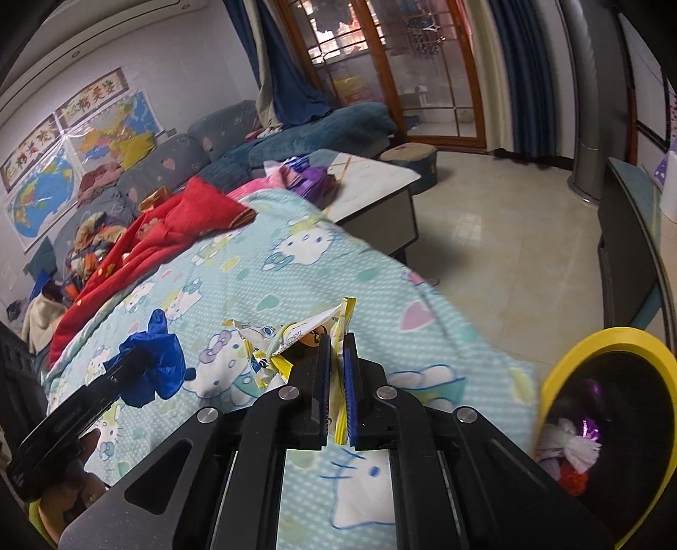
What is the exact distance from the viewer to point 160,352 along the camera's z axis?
16.1cm

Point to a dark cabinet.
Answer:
(626, 236)

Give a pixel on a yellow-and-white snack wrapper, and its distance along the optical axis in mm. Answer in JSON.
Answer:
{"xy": [296, 336], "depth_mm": 131}

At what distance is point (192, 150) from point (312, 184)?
7.296 ft

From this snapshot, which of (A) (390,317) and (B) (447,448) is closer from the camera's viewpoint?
(B) (447,448)

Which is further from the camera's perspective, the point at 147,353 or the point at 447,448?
the point at 147,353

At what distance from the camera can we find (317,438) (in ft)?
0.201

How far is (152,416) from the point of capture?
0.195 meters

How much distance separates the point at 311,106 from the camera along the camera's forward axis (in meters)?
1.974

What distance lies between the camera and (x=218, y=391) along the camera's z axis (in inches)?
8.00

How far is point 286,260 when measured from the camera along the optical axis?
31.5cm

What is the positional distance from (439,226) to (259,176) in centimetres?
142.2

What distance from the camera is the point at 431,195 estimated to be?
135.8 cm

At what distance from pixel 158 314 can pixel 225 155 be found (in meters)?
2.546

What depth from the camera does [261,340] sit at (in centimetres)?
14.9

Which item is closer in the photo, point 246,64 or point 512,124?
point 512,124

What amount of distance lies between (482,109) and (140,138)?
3.144 meters

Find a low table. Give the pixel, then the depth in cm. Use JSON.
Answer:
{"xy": [372, 186], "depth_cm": 71.5}

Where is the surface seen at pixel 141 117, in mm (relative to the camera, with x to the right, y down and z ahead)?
(-2060, -1700, 1754)

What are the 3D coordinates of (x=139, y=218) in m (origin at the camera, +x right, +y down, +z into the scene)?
(-0.522, -0.157, 0.529)

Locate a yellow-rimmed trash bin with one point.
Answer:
[609,338]
